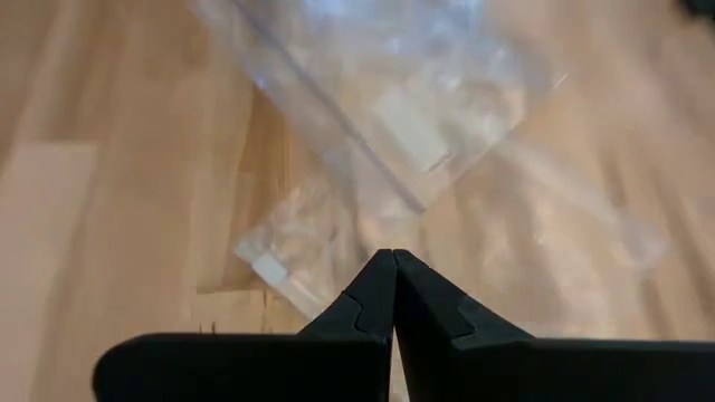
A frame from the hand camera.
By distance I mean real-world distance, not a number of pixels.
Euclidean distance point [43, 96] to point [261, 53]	5 inches
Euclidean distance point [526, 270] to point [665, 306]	3 inches
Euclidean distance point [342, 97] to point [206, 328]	6 inches
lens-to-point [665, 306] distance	7 inches
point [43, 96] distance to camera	8 inches
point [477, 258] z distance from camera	7 inches
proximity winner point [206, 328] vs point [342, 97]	point [206, 328]
